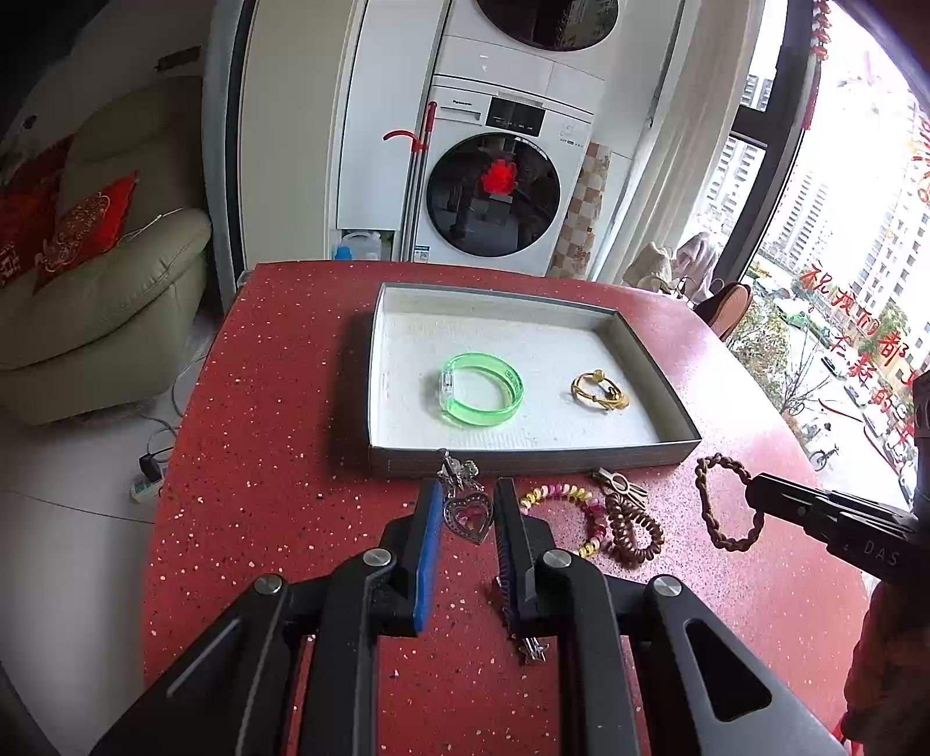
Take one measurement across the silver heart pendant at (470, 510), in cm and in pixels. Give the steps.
Actual span ≈ 1.8 cm
Edges: (458, 535), (480, 491)
Apparent span = √((480 − 458)² + (535 − 491)²) = 49 px
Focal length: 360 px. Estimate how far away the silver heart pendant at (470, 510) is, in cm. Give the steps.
Distance = focal length × actual span ÷ apparent span = 360 × 1.8 ÷ 49 = 13.2 cm
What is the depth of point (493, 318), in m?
0.406
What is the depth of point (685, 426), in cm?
30.9
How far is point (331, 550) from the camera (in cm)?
20.0
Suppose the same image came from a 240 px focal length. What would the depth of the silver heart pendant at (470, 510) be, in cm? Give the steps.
Distance = focal length × actual span ÷ apparent span = 240 × 1.8 ÷ 49 = 8.8 cm
